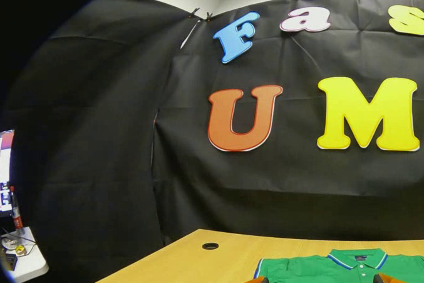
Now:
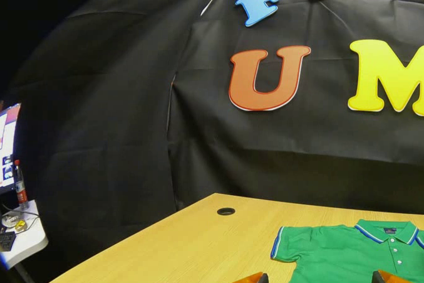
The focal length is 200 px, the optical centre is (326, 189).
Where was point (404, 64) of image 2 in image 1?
[368, 100]
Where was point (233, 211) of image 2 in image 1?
[216, 245]
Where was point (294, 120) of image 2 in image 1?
[268, 160]
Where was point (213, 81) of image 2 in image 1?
[193, 120]
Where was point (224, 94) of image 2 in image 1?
[204, 134]
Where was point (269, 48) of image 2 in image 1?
[244, 87]
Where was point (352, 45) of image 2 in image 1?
[320, 84]
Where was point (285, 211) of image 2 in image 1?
[264, 245]
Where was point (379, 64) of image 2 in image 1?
[345, 102]
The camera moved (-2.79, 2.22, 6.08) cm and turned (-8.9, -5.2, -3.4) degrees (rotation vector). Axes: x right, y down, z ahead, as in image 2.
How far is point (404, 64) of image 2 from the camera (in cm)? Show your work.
Match in image 1: (368, 100)
Lens distortion: too large to triangulate
Depth ~ 48.4 cm
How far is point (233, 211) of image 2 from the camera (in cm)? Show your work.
Match in image 1: (216, 245)
Lens distortion: too large to triangulate
Depth ~ 54.4 cm
